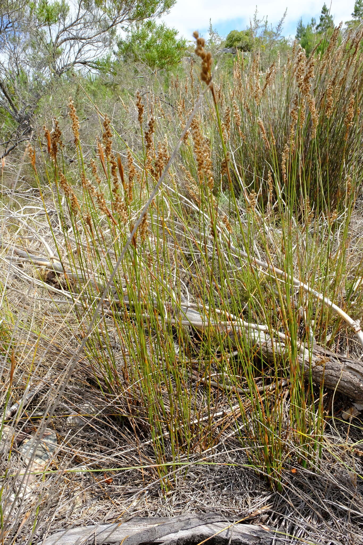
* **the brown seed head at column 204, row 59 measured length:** 2.4 inches
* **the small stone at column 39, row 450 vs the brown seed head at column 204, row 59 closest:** the brown seed head
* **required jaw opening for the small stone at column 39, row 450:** 2.9 inches
